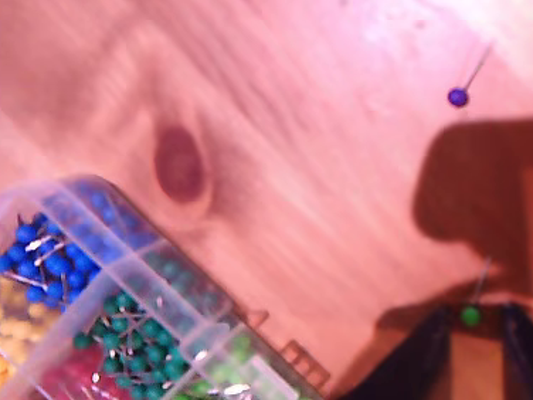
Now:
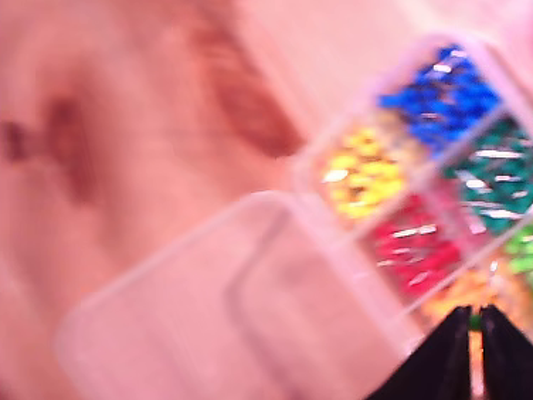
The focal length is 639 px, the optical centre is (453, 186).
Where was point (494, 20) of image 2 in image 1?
[112, 155]
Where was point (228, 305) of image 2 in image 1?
out of view
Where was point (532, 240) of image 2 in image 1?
out of view
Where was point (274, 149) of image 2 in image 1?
out of view
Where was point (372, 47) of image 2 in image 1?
out of view
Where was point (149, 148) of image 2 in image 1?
out of view
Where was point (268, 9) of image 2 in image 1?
out of view
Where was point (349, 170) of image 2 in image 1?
out of view
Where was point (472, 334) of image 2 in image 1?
on the gripper
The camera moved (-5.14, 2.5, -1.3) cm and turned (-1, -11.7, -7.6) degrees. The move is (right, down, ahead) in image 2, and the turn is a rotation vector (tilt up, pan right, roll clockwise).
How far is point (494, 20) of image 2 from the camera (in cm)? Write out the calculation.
Match in image 1: (112, 155)
Lens distortion: small
With the camera's turn undone = (112, 155) rotated by (1, 11.7, 7.6) degrees = (271, 114)
Shift in x = 271 − 494 = -223 px
Pixels from centre = 271 − 453 = -182 px
Depth = (focal length × move right − pixels from centre × move ahead) ÷ shift = (639 × (-5.14) − (-182) × (-1.3)) ÷ (-223) = (-3284.46 − 236.6) ÷ (-223) = -3521.06 ÷ (-223) = 15.8 cm
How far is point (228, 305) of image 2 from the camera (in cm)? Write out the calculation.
Match in image 1: out of view, so can't triangulate
Depth by eye ≈ 20.8 cm
